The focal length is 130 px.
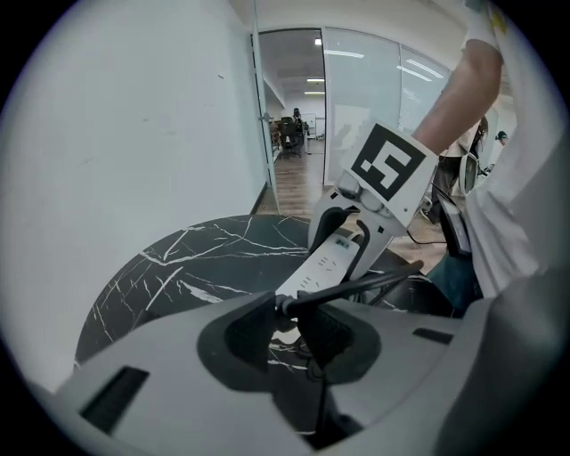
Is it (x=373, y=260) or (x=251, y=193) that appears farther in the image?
(x=251, y=193)

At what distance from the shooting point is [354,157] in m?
0.11

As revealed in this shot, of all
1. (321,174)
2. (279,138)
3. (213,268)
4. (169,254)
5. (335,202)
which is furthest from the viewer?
(279,138)

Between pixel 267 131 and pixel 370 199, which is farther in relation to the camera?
pixel 267 131

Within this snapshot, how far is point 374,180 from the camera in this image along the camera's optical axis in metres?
0.10

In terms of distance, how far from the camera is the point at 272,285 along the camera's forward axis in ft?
0.63

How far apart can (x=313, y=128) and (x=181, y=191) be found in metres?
4.29

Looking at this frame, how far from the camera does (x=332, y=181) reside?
191.6 cm

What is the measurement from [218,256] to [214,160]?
0.77 meters

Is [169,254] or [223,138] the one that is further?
[223,138]

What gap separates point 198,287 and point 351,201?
0.26 m

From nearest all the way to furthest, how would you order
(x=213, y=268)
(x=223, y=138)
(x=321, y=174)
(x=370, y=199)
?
(x=370, y=199) < (x=213, y=268) < (x=223, y=138) < (x=321, y=174)

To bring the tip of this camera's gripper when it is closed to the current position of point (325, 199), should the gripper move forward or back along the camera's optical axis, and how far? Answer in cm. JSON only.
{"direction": "forward", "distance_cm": 7.3}

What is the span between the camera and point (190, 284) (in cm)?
19.2

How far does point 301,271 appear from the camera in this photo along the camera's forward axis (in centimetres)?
17.0

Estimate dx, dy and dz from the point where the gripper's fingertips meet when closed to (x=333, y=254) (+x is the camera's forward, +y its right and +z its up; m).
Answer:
(0.077, 0.062, 0.015)

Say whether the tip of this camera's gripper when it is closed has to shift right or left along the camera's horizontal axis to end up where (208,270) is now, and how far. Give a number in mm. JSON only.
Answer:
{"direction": "left", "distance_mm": 144}

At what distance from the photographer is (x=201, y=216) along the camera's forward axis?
0.66 m

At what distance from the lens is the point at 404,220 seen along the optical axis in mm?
91

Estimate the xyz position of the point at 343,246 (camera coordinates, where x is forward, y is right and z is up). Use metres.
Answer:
(0.196, 0.089, -0.028)

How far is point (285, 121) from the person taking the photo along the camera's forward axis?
2.90 meters

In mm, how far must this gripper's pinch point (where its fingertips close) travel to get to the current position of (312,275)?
61

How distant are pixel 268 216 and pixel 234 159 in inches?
37.82

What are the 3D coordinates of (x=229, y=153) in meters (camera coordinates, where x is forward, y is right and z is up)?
(0.920, -0.433, 0.577)

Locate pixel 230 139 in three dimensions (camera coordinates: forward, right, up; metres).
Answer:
(0.908, -0.436, 0.703)

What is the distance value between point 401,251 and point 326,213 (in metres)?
1.39

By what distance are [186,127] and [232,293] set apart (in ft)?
2.52
